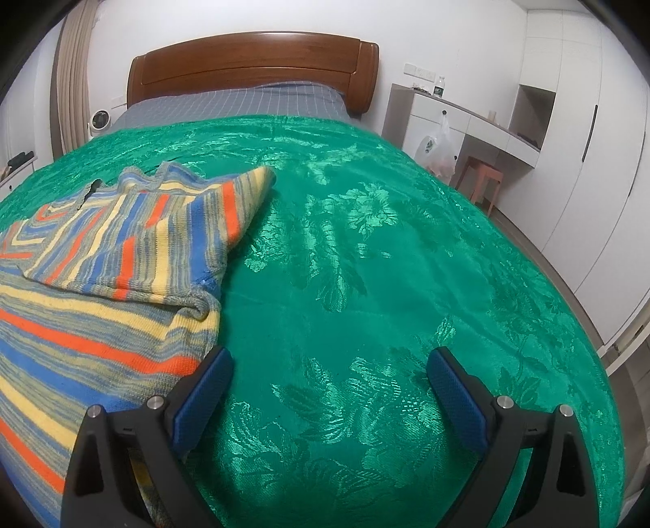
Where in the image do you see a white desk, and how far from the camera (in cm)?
(451, 116), 114.1 cm

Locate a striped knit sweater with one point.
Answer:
[102,252]

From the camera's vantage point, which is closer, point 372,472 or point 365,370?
point 372,472

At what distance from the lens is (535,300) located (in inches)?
6.51

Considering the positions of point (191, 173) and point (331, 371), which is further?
point (191, 173)

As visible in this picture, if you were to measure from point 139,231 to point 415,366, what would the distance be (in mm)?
226

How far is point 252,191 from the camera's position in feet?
0.617

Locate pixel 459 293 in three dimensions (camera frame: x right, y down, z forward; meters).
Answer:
(0.095, 0.011, 0.164)

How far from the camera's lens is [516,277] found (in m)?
0.185

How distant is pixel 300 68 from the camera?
1169 millimetres

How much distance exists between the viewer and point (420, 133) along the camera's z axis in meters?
1.233

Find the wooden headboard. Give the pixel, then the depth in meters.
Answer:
(252, 69), 1.124 meters

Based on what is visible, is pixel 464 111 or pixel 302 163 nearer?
pixel 302 163

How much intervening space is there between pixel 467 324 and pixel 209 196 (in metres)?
0.207

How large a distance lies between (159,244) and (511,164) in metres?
2.398

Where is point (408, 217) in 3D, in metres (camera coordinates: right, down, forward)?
(0.078, -0.060, 0.230)

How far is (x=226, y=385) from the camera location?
10.2 centimetres

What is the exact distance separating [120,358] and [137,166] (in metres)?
0.394

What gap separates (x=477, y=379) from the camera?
0.268 ft

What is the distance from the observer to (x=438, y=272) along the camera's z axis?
17.9cm

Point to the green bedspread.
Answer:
(366,264)
